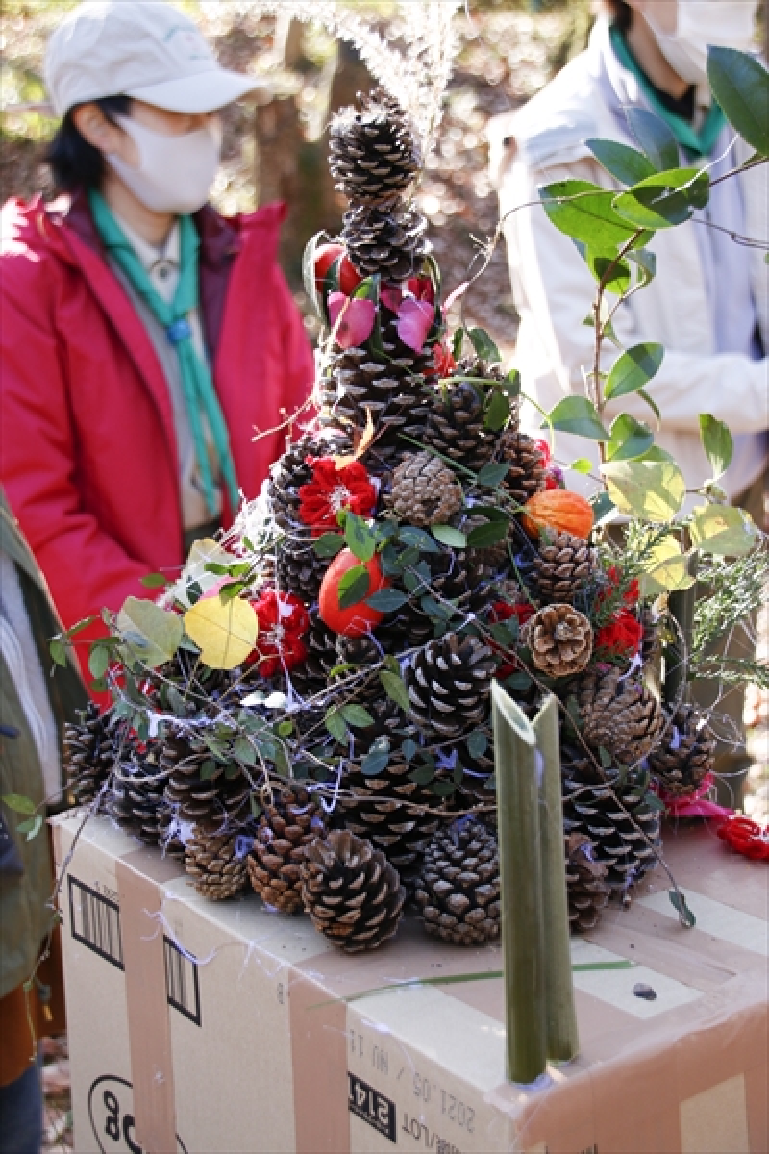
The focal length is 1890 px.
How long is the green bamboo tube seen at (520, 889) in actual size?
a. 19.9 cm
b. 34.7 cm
a
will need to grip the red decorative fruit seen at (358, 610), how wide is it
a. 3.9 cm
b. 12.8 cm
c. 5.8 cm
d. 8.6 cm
a
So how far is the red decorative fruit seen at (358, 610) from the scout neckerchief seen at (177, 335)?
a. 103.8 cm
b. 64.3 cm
a
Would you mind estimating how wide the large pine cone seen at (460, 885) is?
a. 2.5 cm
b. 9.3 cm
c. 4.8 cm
c
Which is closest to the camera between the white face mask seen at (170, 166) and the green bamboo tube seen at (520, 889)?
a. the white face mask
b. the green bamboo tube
b
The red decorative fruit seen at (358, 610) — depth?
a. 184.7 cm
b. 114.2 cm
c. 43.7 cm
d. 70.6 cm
b
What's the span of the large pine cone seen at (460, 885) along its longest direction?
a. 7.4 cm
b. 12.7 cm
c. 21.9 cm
a
